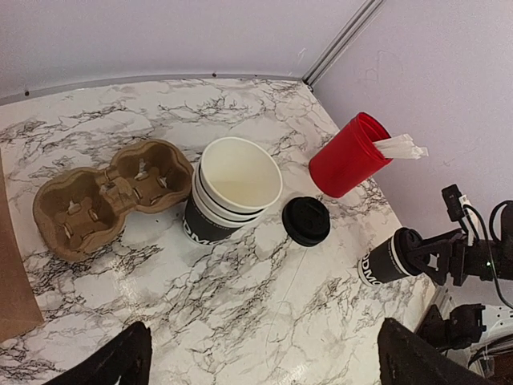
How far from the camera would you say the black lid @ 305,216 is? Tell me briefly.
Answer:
Around 44.8cm.
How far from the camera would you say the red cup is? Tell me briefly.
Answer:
Around 46.9cm.
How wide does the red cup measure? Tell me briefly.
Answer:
10.1cm or so.
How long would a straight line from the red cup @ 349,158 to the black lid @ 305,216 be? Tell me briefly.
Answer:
Best guess: 13.6cm.
